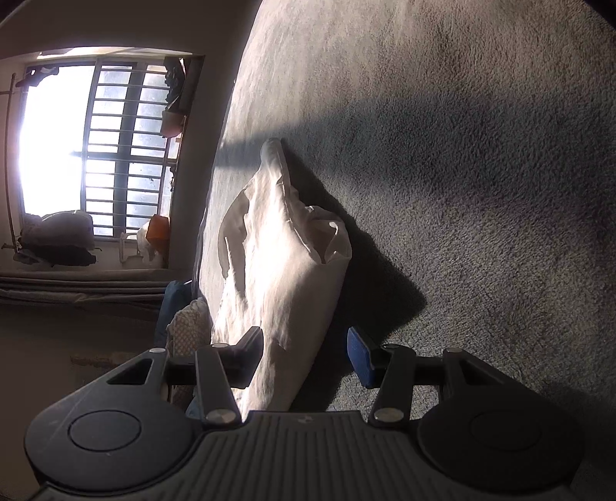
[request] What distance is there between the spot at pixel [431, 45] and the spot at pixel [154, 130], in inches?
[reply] 89.8 in.
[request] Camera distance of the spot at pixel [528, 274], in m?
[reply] 0.086 m.
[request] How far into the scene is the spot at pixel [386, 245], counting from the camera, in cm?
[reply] 16.2 cm.
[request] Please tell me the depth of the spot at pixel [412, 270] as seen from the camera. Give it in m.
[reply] 0.143 m.
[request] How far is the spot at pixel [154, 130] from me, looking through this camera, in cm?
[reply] 181.4 cm.
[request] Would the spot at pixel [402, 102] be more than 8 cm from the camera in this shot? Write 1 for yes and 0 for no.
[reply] 1
